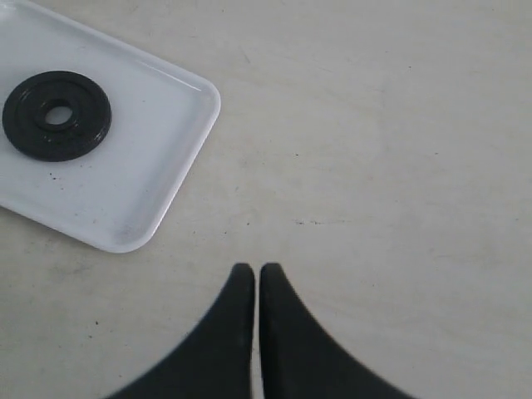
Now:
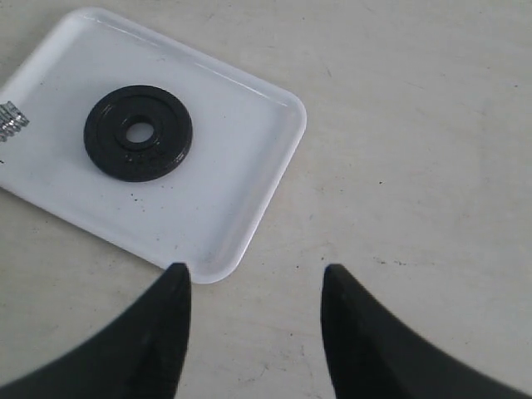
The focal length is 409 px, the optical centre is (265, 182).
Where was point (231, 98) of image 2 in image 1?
[151, 82]
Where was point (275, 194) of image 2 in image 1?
[195, 169]
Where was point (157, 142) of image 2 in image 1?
[76, 124]
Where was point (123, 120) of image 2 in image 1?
[41, 103]
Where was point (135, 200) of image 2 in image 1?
[54, 179]
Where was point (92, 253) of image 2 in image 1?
[12, 231]
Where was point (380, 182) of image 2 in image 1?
[292, 156]
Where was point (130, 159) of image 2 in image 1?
[48, 139]
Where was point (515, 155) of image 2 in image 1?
[411, 129]
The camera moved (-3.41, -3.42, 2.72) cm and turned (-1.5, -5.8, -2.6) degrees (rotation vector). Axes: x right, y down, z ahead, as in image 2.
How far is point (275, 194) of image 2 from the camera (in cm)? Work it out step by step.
In image 1: (195, 169)
Lens distortion: small
Without the rotation = (195, 169) rotated by (1.5, 5.8, 2.6) degrees = (238, 156)
Shift in y = 156 − 194 = -38 px
Pixels from centre = 156 − 182 = -26 px
Depth = (focal length × move down − pixels from centre × move ahead) ÷ shift = (409 × (-3.42) − (-26) × 2.72) ÷ (-38) = (-1398.78 − (-70.72)) ÷ (-38) = -1328.06 ÷ (-38) = 34.9 cm
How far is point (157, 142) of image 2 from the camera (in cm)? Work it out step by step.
In image 1: (76, 124)
Lens distortion: small
Without the rotation = (76, 124) rotated by (1.5, 5.8, 2.6) degrees = (126, 108)
Shift in y = 108 − 142 = -34 px
Pixels from centre = 108 − 182 = -74 px
Depth = (focal length × move down − pixels from centre × move ahead) ÷ shift = (409 × (-3.42) − (-74) × 2.72) ÷ (-34) = (-1398.78 − (-201.28)) ÷ (-34) = -1197.5 ÷ (-34) = 35.2 cm
